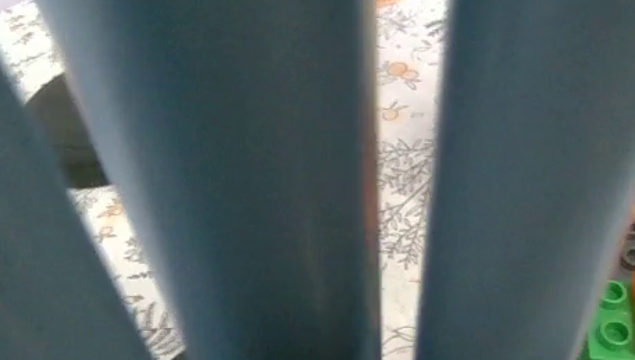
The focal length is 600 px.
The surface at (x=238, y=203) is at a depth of two inches.
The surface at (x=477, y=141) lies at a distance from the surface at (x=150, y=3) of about one inch.
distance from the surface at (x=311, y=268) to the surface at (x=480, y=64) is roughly one inch
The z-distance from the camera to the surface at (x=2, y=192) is two inches.
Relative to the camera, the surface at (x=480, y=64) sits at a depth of two inches.
